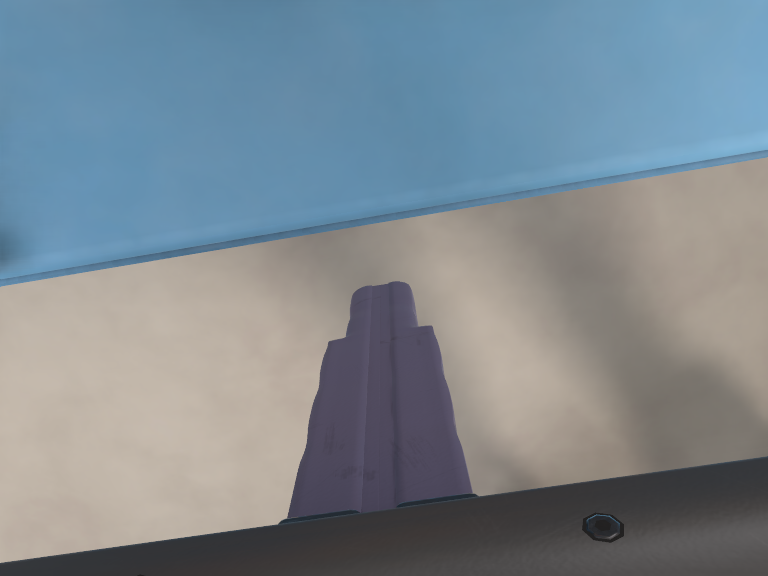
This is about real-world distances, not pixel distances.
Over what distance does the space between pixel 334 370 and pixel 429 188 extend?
0.14m

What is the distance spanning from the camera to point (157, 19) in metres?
0.24

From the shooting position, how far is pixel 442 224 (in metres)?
0.70

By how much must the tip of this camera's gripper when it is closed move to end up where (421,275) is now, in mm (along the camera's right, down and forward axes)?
(47, -26, 510)

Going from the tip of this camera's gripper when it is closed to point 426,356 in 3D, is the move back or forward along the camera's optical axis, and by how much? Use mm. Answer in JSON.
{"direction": "back", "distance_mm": 67}

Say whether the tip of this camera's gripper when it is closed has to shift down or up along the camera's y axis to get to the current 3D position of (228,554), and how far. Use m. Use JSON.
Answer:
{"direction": "down", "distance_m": 0.025}

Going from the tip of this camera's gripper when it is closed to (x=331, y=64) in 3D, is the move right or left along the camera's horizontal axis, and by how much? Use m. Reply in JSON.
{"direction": "left", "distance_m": 0.024}

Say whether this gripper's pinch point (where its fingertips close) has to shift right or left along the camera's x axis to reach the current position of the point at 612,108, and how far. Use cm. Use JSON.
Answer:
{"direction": "right", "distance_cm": 10.2}

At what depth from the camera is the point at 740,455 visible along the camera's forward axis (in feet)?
2.65

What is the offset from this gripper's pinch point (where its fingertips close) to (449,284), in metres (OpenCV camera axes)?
(0.084, -0.014, 0.514)

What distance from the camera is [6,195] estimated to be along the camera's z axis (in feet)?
0.87

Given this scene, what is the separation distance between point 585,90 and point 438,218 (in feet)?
1.46

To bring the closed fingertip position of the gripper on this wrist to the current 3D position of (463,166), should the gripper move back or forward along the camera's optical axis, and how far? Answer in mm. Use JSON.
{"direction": "forward", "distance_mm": 52}

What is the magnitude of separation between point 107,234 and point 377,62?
0.15 m

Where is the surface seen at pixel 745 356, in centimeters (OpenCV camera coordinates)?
(48.7, 9.2, 75.6)

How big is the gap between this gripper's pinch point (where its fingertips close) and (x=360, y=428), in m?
0.10

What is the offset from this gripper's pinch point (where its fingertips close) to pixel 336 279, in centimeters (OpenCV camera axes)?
(-6.2, -2.1, 51.1)

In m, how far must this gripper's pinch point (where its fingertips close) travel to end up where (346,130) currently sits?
0.10

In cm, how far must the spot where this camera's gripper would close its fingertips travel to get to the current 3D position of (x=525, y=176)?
10.5

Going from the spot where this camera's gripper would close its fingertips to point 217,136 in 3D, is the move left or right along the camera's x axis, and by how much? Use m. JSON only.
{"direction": "left", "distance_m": 0.077}
